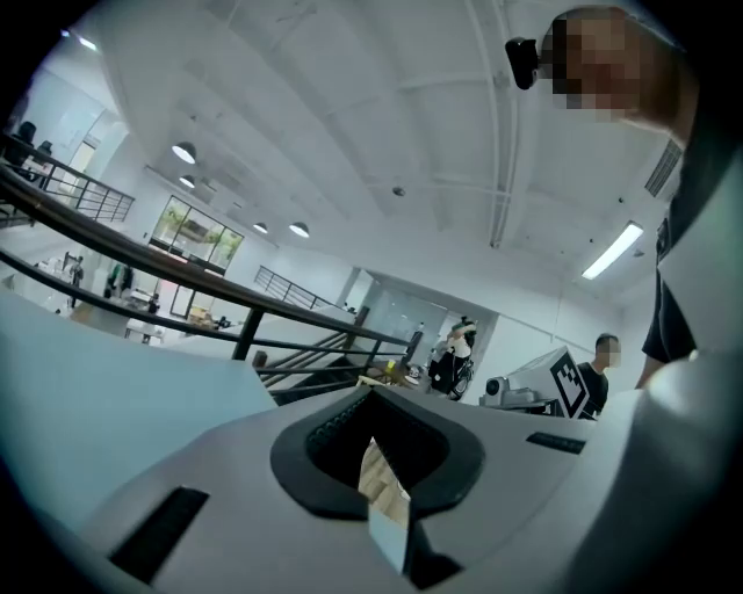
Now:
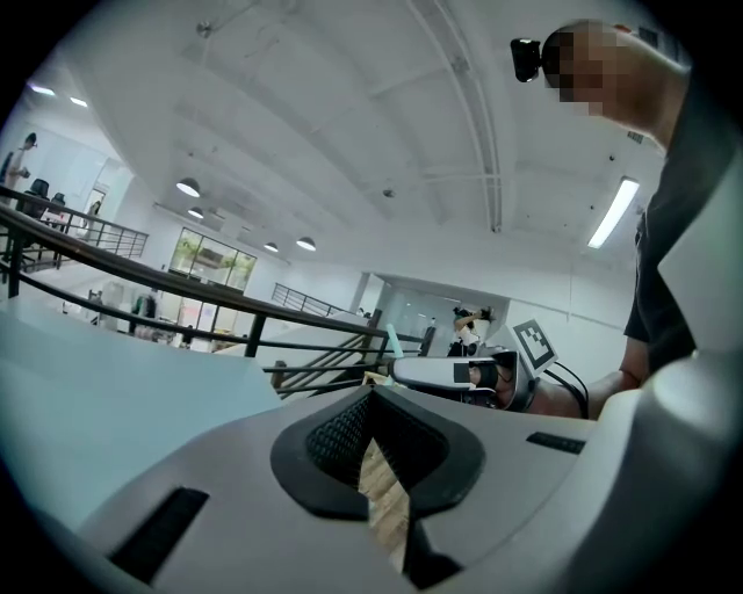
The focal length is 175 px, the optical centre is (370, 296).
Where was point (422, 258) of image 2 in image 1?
[417, 261]
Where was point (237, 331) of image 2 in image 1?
[213, 312]
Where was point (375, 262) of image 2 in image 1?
[369, 259]
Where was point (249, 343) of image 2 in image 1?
[240, 342]
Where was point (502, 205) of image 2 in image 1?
[506, 223]
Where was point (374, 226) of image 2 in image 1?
[372, 222]
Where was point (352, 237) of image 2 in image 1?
[348, 229]
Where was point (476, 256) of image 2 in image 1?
[471, 268]
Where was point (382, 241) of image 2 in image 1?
[379, 238]
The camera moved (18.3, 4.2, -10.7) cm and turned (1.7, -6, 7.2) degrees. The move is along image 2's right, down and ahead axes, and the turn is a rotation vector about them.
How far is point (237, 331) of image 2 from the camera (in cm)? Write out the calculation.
Match in image 1: (213, 312)
Lens distortion: too large to triangulate
Estimated depth: about 620.7 cm
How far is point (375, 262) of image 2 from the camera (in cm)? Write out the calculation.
Match in image 1: (369, 259)
Lens distortion: small
With the camera's turn undone = (369, 259) rotated by (-1.7, 6, -7.2) degrees = (383, 264)
Parallax in x = 383 - 375 = 8 px, too small to triangulate
Estimated depth: about 448.2 cm
